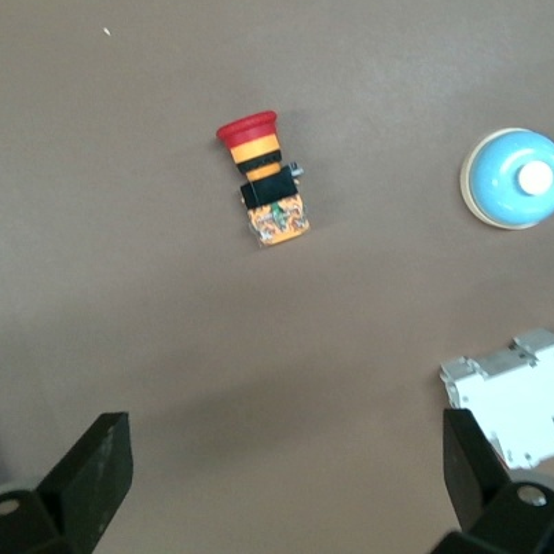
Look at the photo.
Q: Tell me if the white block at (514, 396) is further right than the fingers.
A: Yep
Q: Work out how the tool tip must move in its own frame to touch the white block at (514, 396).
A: Right: 0.130 m, then down: 0.062 m, then forward: 0.152 m
